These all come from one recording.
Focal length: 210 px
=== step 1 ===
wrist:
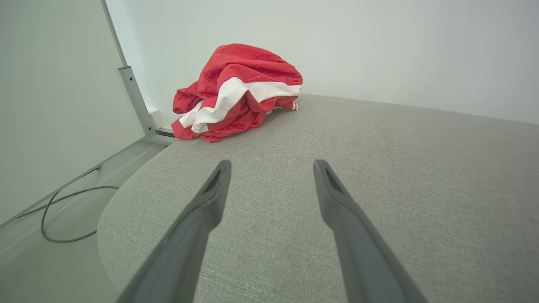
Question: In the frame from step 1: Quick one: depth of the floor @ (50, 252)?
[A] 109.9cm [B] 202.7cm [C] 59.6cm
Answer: [C]

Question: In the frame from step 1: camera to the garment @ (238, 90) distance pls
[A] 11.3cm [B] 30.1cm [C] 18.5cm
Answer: [B]

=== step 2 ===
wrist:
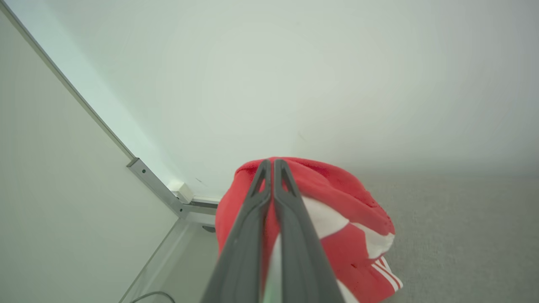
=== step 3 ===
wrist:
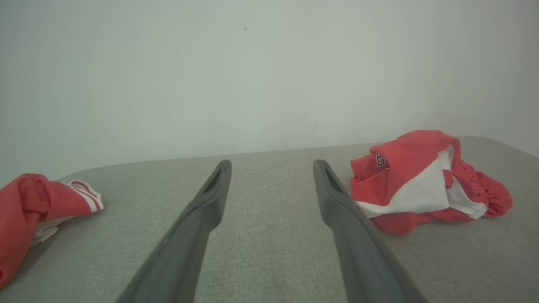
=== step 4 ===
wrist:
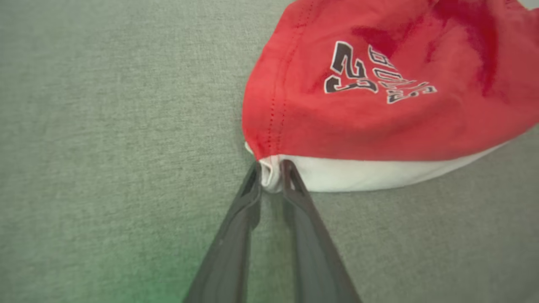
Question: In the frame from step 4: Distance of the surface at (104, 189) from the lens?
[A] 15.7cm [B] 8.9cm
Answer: [B]

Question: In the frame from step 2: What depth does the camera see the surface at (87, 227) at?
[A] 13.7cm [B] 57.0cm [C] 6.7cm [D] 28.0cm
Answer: [B]

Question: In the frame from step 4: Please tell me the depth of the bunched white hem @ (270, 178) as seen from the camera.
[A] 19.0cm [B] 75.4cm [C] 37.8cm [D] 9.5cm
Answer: [D]

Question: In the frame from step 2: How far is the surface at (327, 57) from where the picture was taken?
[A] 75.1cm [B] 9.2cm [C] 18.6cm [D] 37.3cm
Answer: [D]

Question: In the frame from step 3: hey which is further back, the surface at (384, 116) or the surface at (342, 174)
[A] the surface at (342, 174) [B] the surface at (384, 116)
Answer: [B]

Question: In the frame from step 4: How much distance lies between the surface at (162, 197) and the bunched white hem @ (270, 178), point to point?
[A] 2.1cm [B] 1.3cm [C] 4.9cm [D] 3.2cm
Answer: [C]

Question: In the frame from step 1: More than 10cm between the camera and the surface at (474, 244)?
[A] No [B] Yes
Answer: [B]

